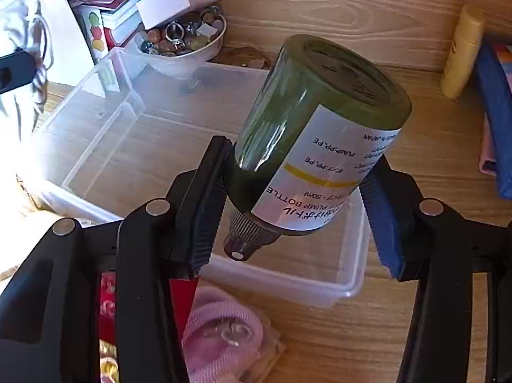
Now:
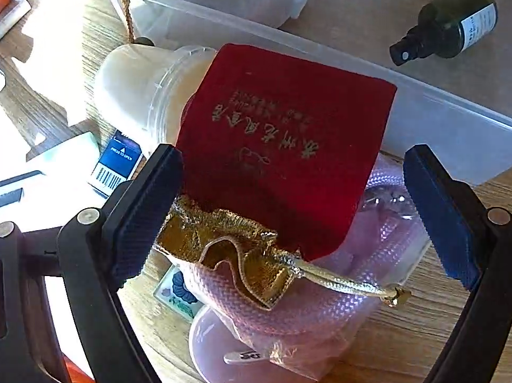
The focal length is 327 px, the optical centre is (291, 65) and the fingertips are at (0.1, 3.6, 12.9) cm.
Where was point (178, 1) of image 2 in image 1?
[59, 190]
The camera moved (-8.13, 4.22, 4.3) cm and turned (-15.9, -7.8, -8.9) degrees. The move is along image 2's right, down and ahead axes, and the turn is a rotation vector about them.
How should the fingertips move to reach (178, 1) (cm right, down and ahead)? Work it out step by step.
In image 1: (59, 190)
Lens distortion: too large to triangulate
Estimated depth: about 15.4 cm
Right of the camera: about -5.7 cm
Down from the camera: about -3.2 cm
From the fingertips = (right, down, depth) - fingertips = (-5.7, -3.2, 15.4) - (0.1, 3.6, 12.9) = (-5.8, -6.8, 2.5) cm
Between the fingers? no
